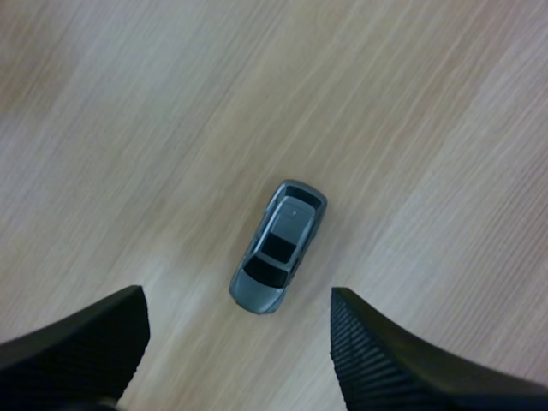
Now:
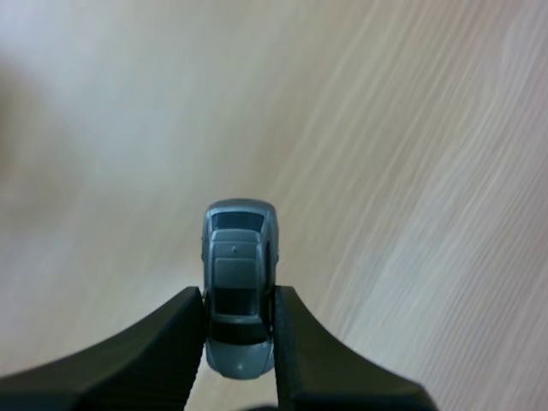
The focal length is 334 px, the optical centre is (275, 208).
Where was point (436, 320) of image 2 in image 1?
[475, 232]
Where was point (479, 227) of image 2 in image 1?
[537, 134]
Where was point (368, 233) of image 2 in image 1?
[415, 128]
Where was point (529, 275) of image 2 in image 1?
out of view
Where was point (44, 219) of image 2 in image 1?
[41, 77]
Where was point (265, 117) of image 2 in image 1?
out of view
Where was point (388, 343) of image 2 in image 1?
[421, 253]
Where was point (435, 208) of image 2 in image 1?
[491, 108]
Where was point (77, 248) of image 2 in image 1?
[80, 116]
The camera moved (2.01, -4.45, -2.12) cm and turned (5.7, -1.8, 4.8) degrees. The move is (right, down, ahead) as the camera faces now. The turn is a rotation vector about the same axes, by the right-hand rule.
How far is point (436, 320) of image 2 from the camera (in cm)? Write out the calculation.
In image 1: (475, 232)
Lens distortion: small
Corrected for the turn = (475, 232) rotated by (-5.7, 1.8, -4.8) degrees = (494, 249)
Disparity in y = 249 − 320 = -71 px
Pixels from centre = 249 − 208 = 41 px
Depth = (focal length × move down − pixels from centre × move ahead) / disparity = (334 × (-4.45) − 41 × (-2.12)) / (-71) = (-1486.3 − (-86.92)) / (-71) = -1399.38 / (-71) = 19.7 cm
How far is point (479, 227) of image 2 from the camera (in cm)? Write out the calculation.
In image 1: (537, 134)
Lens distortion: small
Corrected for the turn = (537, 134) rotated by (-5.7, 1.8, -4.8) degrees = (543, 145)
Disparity in y = 145 − 227 = -82 px
Pixels from centre = 145 − 208 = -63 px
Depth = (focal length × move down − pixels from centre × move ahead) / disparity = (334 × (-4.45) − (-63) × (-2.12)) / (-82) = (-1486.3 − 133.56) / (-82) = -1619.86 / (-82) = 19.8 cm
